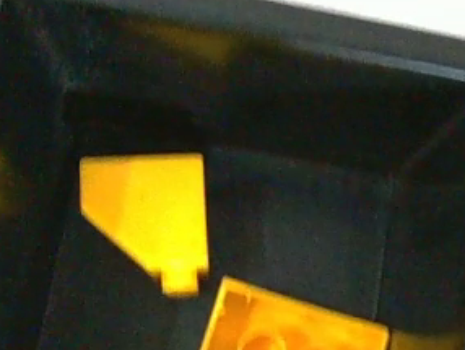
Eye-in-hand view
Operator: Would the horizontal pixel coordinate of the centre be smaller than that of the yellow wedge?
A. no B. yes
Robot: A. no
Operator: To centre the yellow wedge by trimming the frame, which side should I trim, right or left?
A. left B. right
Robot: B. right
